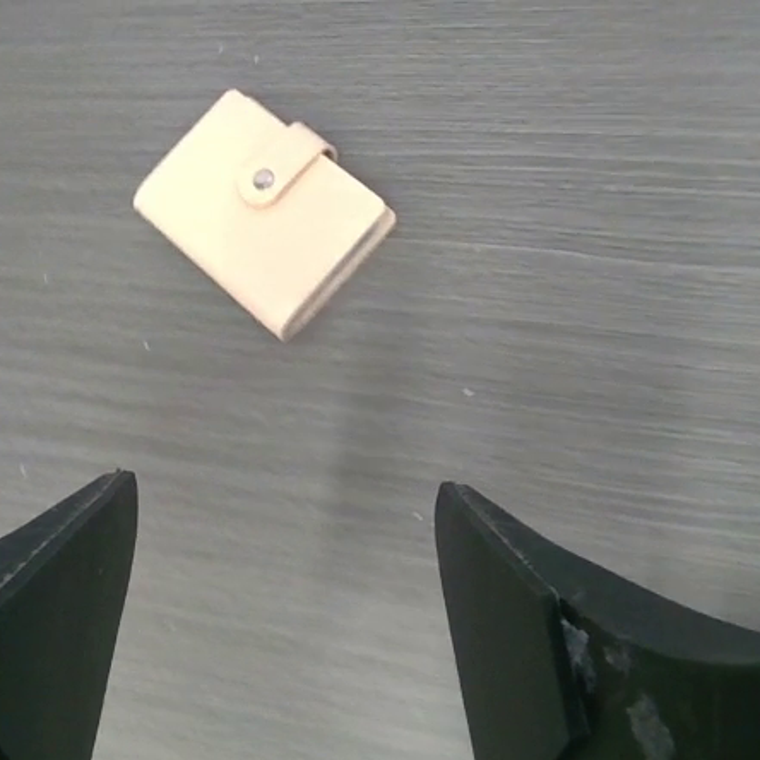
How far does the arm still need to advance before the fingertips are even with the card holder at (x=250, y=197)?
around 0.212 m
Which way, and how far, should the hand shift sideways to be centered on the card holder?
left: 0.017 m
